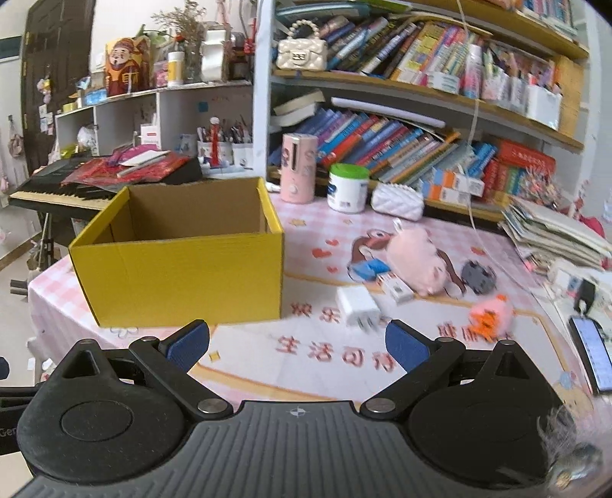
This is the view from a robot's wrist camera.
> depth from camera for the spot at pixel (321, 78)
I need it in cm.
64.9 cm
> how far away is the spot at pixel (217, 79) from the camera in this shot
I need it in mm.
622 mm
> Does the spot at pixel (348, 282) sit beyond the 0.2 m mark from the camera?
Yes
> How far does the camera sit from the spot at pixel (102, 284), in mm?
264 mm
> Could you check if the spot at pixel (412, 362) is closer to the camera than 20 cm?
Yes
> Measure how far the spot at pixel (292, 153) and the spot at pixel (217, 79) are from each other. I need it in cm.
29.3 cm
